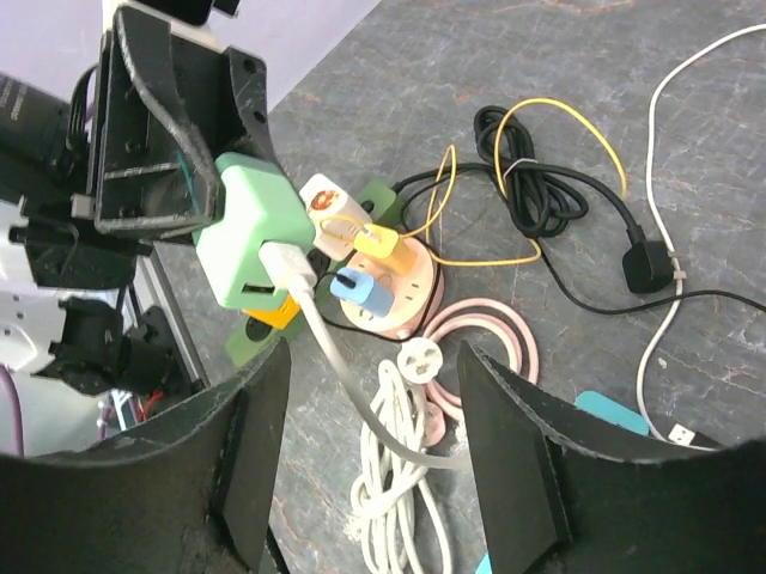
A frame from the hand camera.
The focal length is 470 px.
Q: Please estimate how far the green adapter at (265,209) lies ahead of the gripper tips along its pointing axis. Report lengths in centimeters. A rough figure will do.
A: 3 cm
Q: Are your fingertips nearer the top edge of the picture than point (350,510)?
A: Yes
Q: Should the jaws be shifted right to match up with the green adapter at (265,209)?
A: No
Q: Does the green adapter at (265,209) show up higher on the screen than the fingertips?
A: Yes
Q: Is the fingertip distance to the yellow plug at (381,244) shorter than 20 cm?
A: No
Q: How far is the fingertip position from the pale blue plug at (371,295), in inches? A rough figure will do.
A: 10 in
